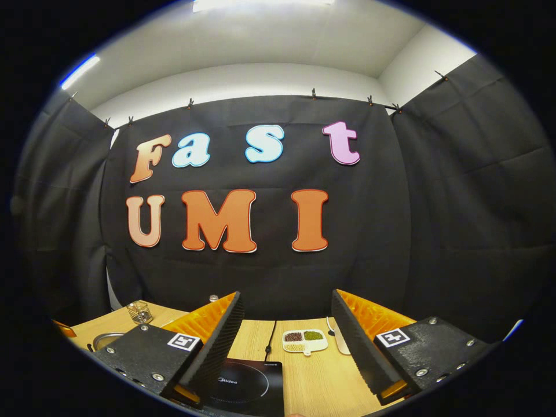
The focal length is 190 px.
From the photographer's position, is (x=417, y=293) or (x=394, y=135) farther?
(x=394, y=135)

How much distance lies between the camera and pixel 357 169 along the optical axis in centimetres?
79.0

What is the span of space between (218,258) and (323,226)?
18.69 inches

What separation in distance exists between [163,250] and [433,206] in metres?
1.29

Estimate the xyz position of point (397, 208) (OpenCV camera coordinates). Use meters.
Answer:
(0.572, -0.002, 0.758)

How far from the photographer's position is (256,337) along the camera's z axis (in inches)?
20.53

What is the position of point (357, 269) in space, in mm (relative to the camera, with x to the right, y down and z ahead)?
(348, 303, 723)

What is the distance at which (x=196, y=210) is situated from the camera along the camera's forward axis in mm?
762

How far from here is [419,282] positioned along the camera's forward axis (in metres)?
0.62

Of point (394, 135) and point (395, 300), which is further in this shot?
point (394, 135)

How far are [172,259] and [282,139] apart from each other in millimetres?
821

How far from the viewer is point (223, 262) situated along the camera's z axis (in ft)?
2.42

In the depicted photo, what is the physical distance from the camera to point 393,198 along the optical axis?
2.503 feet

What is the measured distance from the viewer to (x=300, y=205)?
0.77 metres

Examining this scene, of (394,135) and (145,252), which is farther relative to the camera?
(394,135)

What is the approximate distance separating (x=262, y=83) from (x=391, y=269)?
1.76 meters

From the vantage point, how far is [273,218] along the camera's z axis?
0.76m
